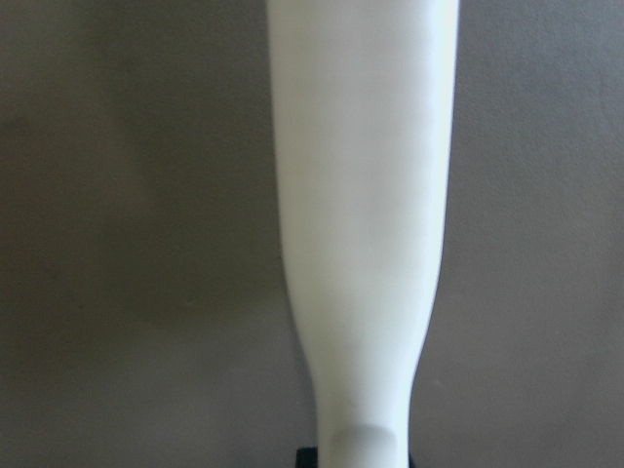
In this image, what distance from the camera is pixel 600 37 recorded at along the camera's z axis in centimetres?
16.1

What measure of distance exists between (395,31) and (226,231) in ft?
0.318

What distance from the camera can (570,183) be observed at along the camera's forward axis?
0.174 m

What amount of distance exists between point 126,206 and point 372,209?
0.104 m

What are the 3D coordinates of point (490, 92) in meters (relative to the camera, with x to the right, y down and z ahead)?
(0.065, -0.051, 0.165)

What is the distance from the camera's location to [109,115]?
16.2cm

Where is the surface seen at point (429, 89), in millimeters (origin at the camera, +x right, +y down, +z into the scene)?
(31, -38, 120)

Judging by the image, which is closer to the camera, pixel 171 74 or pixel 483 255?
pixel 171 74

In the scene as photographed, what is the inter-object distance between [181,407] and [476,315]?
0.131m

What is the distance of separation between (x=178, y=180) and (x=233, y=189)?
0.020 m

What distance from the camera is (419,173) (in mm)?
119

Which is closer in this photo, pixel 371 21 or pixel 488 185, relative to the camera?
pixel 371 21

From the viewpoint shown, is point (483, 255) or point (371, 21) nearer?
point (371, 21)

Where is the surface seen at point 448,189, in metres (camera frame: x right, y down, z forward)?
(0.052, -0.017, 0.174)

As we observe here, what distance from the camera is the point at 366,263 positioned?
0.113m

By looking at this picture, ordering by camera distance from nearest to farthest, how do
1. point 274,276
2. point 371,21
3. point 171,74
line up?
point 371,21, point 171,74, point 274,276

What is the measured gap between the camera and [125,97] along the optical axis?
161mm

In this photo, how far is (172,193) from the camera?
0.170 metres

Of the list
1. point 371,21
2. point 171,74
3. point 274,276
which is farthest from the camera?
point 274,276

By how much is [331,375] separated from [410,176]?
5.6 centimetres

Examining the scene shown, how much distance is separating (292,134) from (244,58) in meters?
0.058

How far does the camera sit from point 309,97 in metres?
0.113

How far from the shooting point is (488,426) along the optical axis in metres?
0.203
